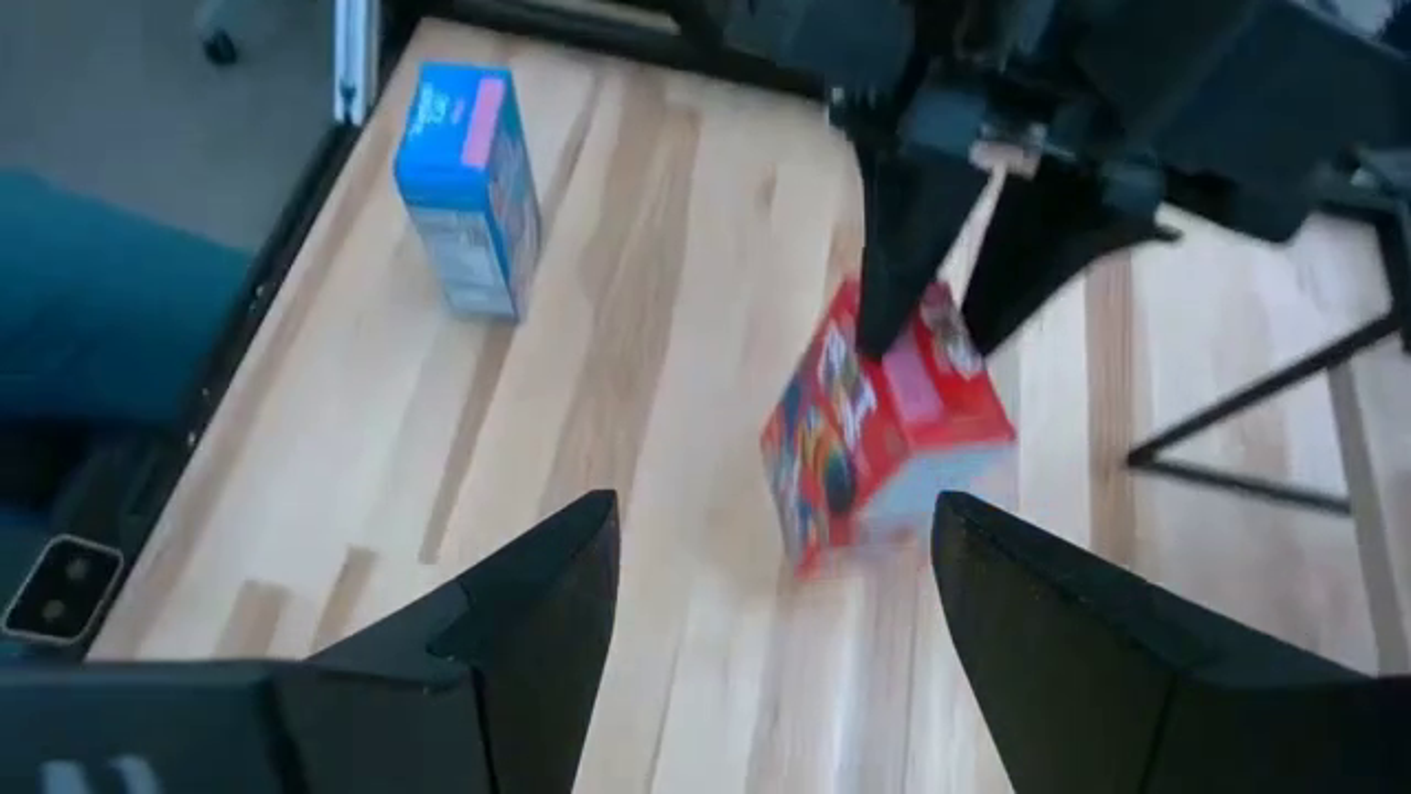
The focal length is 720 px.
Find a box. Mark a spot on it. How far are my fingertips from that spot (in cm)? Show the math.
Where the fingertips would meet: at (786, 523), depth ≈ 10.9 cm
Box: at (464, 173), depth ≈ 32.4 cm
Ahead = object depth - fingertip depth = 32.4 - 10.9 = 21.5 cm
Right of the fingertips ≈ -12.6 cm
Down from the fingertips ≈ -12.3 cm
Total distance = sqrt(ahead^2 + right^2 + down^2) = sqrt(21.5^2 + (-12.6)^2 + (-12.3)^2) = 27.8 cm
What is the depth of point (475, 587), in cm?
7.2
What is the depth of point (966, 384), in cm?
23.4
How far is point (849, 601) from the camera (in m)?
0.386
